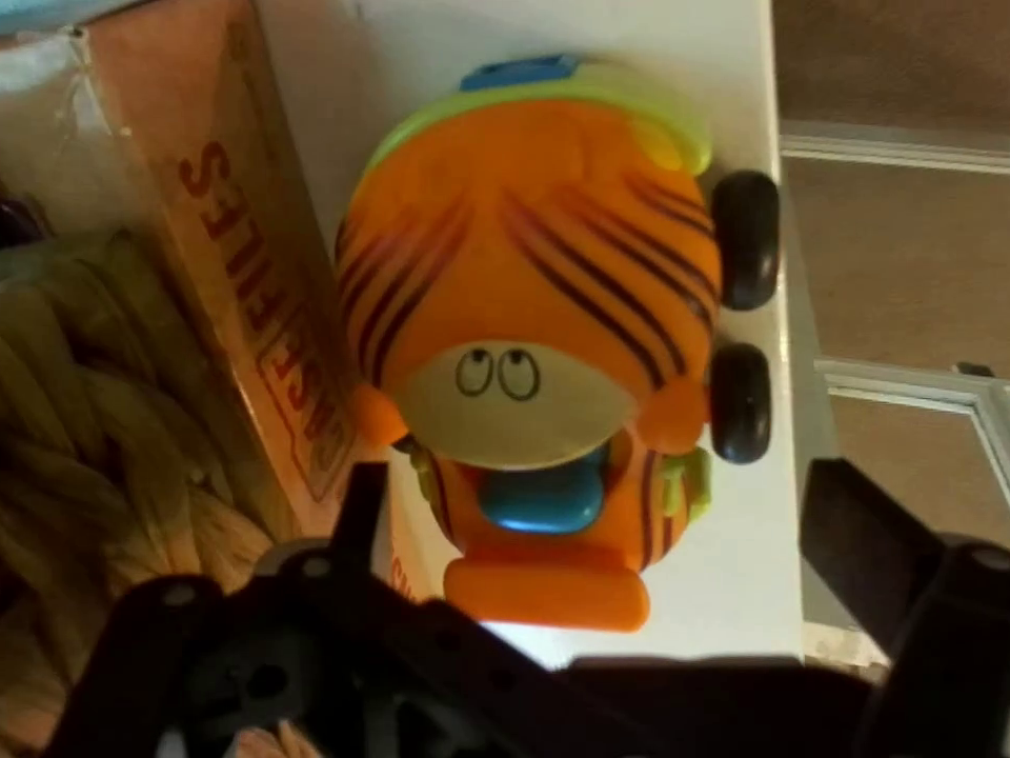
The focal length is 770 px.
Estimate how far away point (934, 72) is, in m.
1.047
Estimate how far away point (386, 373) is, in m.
0.152
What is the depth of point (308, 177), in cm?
19.8
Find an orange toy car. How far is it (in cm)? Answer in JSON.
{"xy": [542, 261], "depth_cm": 13.5}
